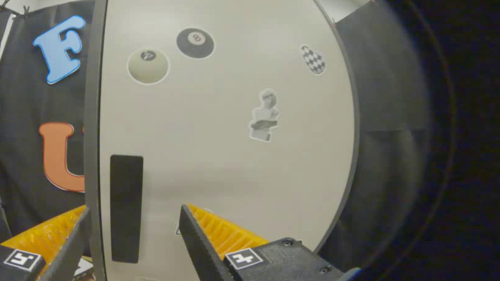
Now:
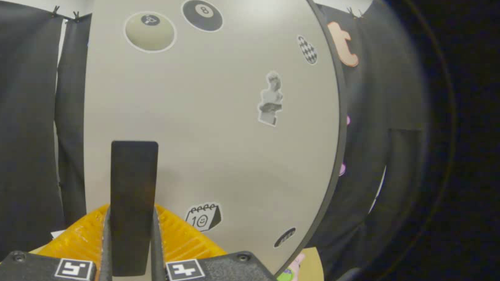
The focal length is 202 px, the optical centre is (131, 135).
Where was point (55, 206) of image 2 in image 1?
[0, 231]
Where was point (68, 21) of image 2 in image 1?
[15, 16]
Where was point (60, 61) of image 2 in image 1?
[1, 61]
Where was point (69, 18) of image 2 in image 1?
[17, 13]
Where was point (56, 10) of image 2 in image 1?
[5, 3]
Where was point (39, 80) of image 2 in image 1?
out of view
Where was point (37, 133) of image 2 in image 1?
out of view
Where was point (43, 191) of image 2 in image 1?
out of view
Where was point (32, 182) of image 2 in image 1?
out of view
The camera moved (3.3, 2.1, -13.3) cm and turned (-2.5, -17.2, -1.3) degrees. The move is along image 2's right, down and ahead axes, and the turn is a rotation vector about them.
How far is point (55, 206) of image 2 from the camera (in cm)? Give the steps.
Match in image 1: (0, 231)
Lens distortion: too large to triangulate
Depth ≈ 103.6 cm
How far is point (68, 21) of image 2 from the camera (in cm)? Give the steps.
Match in image 1: (15, 16)
Lens distortion: too large to triangulate
Depth ≈ 109.0 cm
